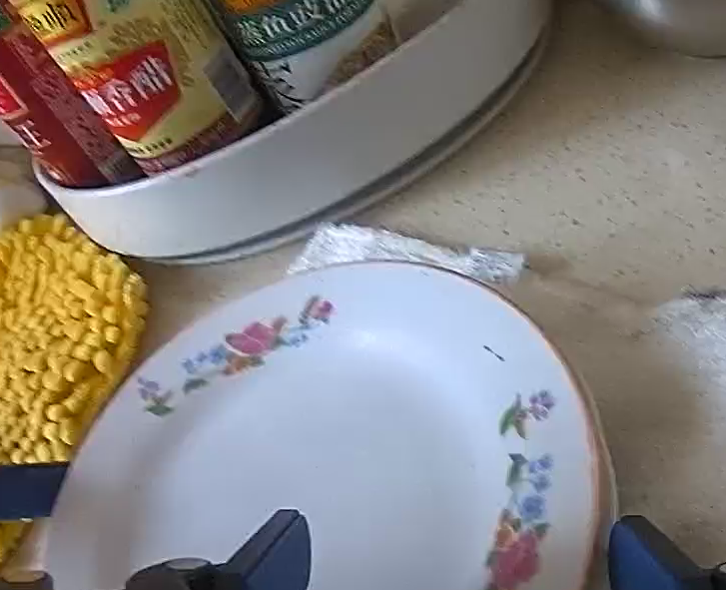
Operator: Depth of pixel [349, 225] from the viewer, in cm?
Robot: 30.0 cm
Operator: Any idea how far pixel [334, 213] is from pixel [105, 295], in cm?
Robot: 11.1 cm
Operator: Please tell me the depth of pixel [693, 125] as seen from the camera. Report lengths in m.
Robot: 0.267 m
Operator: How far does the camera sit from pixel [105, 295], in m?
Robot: 0.325 m
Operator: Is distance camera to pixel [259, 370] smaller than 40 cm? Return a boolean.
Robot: True
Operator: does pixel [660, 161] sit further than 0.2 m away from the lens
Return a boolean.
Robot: True
